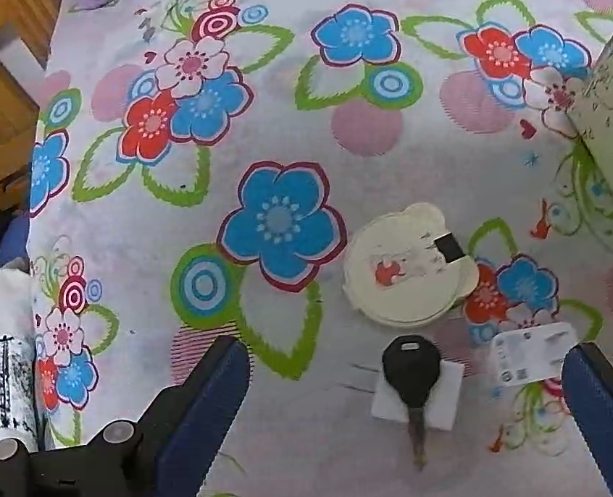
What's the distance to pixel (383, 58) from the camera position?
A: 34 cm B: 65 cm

A: 34 cm

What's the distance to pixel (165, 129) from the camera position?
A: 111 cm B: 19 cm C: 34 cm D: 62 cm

C: 34 cm

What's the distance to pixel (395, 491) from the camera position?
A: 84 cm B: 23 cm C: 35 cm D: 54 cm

B: 23 cm

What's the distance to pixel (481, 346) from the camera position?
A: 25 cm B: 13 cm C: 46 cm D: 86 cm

A: 25 cm

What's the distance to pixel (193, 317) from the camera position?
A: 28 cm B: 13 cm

A: 28 cm

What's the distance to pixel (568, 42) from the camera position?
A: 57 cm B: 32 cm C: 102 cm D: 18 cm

B: 32 cm

